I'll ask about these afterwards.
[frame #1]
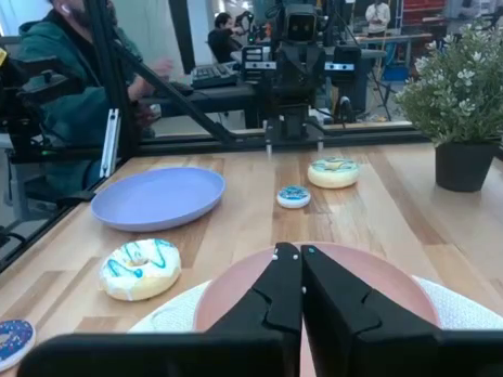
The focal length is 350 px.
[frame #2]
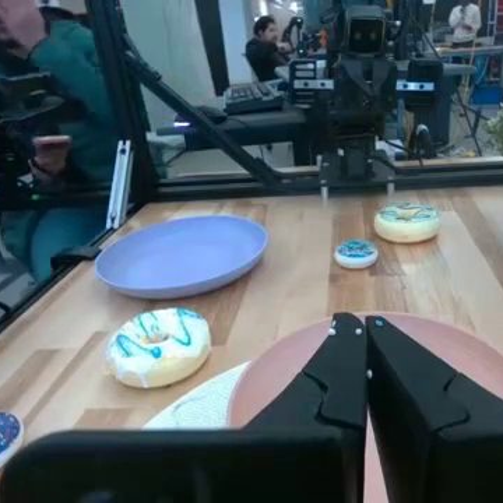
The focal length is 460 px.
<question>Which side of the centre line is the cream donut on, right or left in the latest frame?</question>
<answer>left</answer>
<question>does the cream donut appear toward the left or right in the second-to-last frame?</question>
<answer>left</answer>
